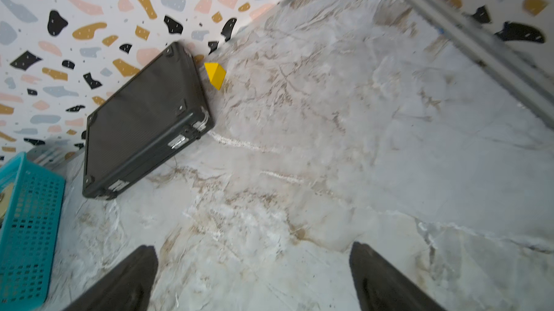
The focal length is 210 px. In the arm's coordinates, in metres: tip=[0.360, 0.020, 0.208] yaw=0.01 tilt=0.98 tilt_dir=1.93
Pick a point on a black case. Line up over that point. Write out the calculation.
Black case: at (155, 116)
Where the gripper would land: (327, 245)
Offset right in the image ≈ -0.272 m
Offset up in the image ≈ 0.200 m
Image right, in the arm's axes = (cos(yaw), sin(yaw)) = (cos(0.01), sin(0.01)) = (1.000, 0.010)
Image up, in the arm's axes = (-sin(yaw), cos(yaw)) = (-0.010, 1.000)
Move = offset right × image right + offset up × image up = -0.272 × (1.000, 0.010) + 0.200 × (-0.010, 1.000) = (-0.274, 0.197) m
Target = tip + move = (0.360, 0.020) + (-0.274, 0.197) = (0.086, 0.217) m
Length of the move = √((-0.274)² + 0.197²) = 0.337 m
Lined up before the move (within 0.02 m)? 0.337 ≥ 0.02, so no
